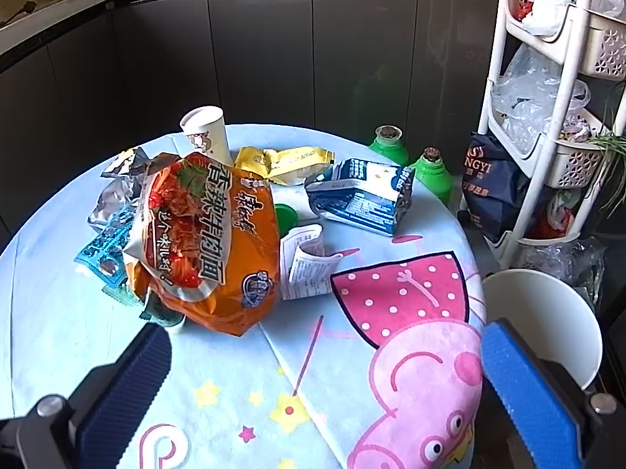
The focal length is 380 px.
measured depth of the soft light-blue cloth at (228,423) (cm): 24.3
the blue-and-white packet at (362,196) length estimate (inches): 4.3
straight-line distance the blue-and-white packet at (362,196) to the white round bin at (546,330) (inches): 14.1
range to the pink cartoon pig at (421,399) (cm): 25.6
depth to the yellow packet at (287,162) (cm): 44.8
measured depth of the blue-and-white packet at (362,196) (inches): 15.3
